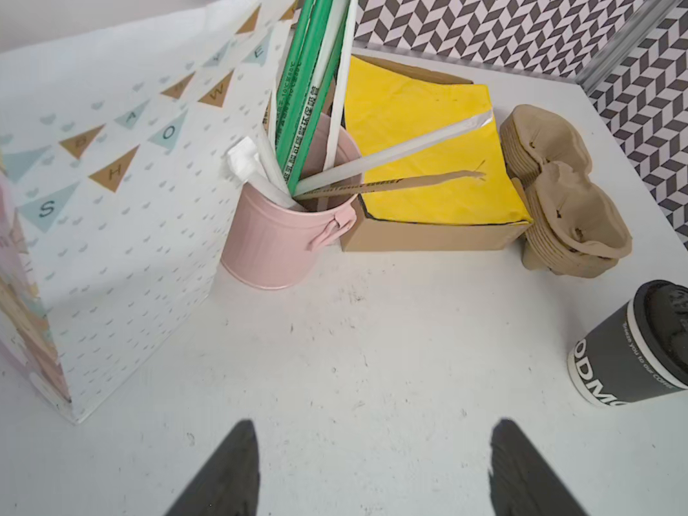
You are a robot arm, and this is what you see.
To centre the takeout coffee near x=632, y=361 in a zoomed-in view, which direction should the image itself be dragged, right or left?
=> left
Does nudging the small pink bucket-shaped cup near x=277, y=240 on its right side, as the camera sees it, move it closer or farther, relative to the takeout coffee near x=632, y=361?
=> farther
